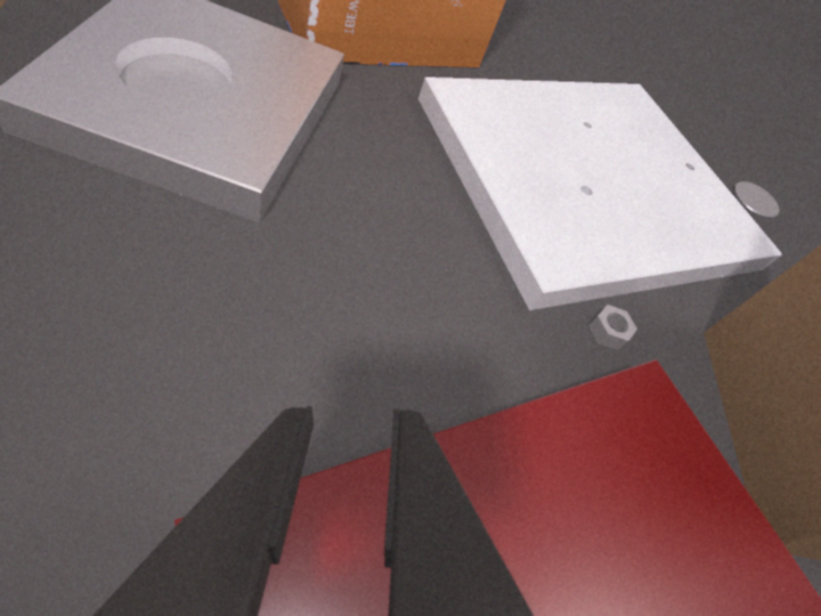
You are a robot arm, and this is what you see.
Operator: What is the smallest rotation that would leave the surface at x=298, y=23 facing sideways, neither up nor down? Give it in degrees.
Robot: 0
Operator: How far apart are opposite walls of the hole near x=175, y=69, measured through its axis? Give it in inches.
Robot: 1.5
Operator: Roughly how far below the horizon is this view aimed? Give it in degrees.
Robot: 52
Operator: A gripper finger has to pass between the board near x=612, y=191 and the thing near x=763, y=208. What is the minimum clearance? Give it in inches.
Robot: 0.8
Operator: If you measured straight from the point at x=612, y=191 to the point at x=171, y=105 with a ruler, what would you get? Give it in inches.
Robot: 6.6
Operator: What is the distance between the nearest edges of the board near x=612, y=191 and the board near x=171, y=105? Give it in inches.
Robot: 1.4
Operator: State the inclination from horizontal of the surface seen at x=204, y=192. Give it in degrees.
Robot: 90
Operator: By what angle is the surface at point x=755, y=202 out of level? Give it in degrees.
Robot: 0
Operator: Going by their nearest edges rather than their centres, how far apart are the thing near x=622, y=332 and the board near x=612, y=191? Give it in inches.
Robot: 0.3
